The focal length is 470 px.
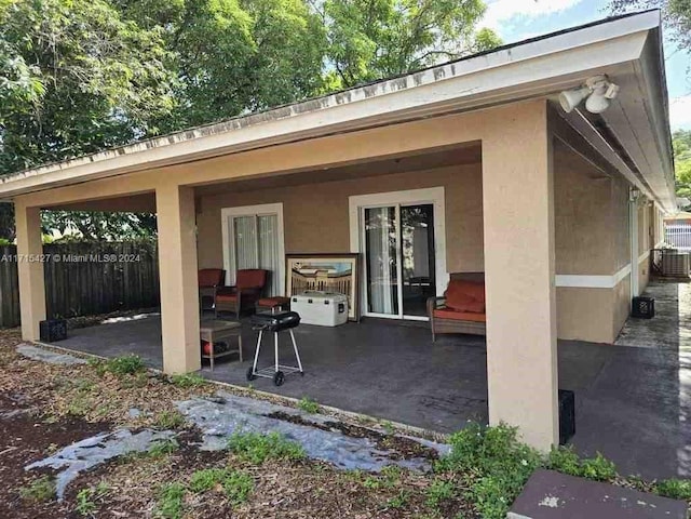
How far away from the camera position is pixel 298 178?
25.5 feet

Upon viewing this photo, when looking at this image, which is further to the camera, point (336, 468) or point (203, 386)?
point (203, 386)

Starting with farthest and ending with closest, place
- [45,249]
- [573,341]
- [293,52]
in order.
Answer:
[293,52] > [45,249] > [573,341]

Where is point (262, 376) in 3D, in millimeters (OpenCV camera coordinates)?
(-890, 1262, 5070)

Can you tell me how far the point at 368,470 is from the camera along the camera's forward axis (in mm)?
3047

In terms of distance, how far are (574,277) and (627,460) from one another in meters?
3.70

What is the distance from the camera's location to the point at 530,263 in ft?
9.98

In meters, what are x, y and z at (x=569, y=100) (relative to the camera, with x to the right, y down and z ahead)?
(1.27, -0.90, 2.67)

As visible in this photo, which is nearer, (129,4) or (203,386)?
(203,386)

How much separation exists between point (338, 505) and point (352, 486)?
210mm

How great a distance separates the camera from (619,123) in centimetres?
381

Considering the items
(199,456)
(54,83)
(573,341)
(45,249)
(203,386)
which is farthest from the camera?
(45,249)

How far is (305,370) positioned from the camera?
530 centimetres

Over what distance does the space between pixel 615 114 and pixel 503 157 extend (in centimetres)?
110

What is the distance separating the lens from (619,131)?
412 centimetres

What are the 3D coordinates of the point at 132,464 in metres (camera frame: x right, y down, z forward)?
(-1.49, 1.43, 3.29)

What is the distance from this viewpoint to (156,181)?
17.9 ft

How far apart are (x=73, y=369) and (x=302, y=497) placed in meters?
4.44

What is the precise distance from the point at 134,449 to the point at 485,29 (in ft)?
55.1

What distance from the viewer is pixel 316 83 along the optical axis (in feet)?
43.8

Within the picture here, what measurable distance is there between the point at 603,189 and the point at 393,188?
314 cm

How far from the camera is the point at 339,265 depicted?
8531mm

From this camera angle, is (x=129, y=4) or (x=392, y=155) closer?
(x=392, y=155)
